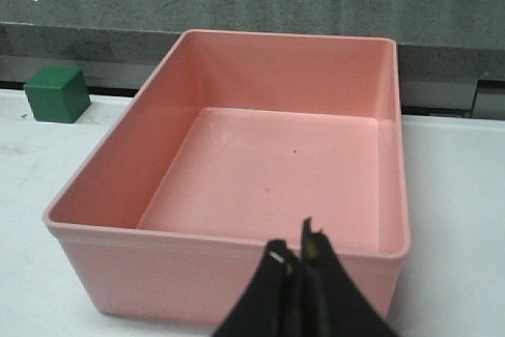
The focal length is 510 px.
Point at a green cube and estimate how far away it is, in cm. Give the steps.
Pixel: (58, 97)
Edges: (57, 67), (57, 121)
Span in the image = 121 - 67 = 54 px
True span ≈ 6.4 cm
Distance from the camera = focal length · true span / span in the image = 510 · 6.4 / 54 = 60.4 cm
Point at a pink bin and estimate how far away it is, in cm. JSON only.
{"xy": [254, 133], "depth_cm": 58.1}
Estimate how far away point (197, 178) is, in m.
0.515
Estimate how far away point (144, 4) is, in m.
0.668
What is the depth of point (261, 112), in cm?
61.5
